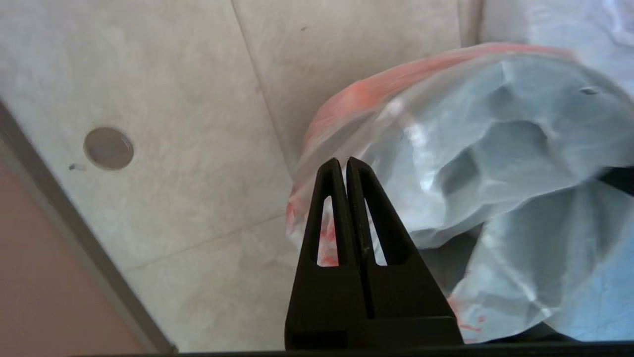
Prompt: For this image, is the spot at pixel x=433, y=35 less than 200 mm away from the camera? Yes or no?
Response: no

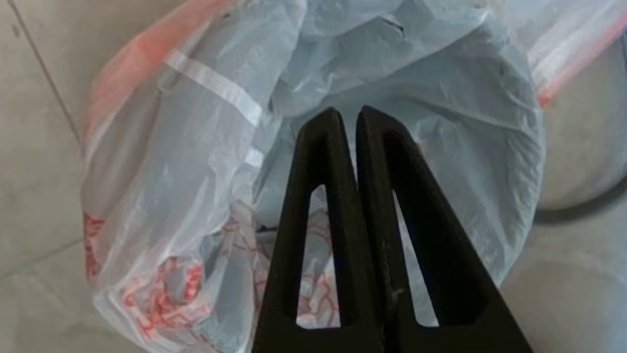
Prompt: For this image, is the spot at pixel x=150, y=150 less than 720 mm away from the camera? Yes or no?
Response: yes

